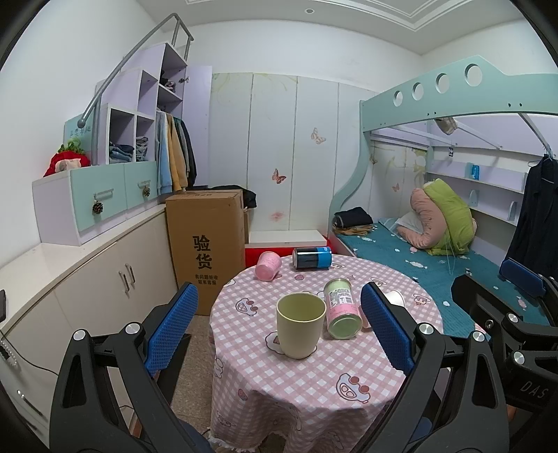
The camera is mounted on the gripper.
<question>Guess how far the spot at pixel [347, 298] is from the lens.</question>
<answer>0.40 m</answer>
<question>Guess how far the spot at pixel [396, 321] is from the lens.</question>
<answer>0.07 m</answer>
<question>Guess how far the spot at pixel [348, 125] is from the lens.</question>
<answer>1.80 m</answer>
